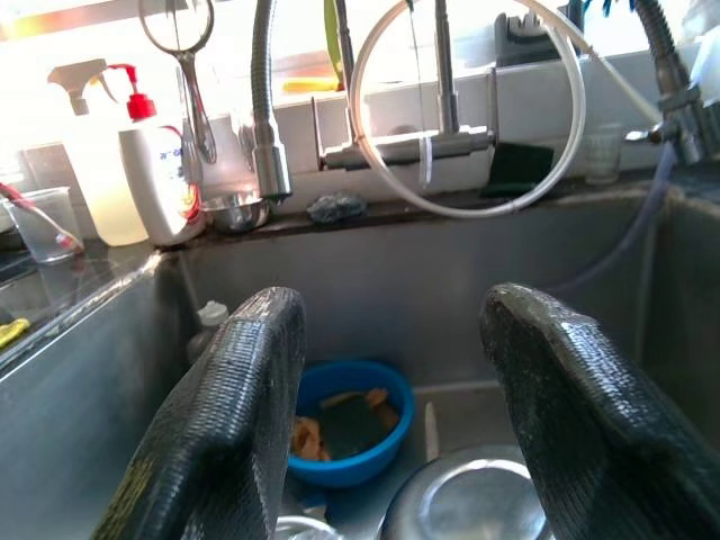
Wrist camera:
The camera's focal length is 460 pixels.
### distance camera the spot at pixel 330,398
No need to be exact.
529 mm.

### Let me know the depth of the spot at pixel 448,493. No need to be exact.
373 mm.

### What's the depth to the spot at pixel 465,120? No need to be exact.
474 mm.

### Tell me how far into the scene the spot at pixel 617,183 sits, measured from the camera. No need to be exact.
468 mm.

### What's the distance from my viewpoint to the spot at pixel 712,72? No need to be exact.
438 mm.

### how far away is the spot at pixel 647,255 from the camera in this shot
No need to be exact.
466 mm.

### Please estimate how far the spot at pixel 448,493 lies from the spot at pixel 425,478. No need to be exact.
23 mm.

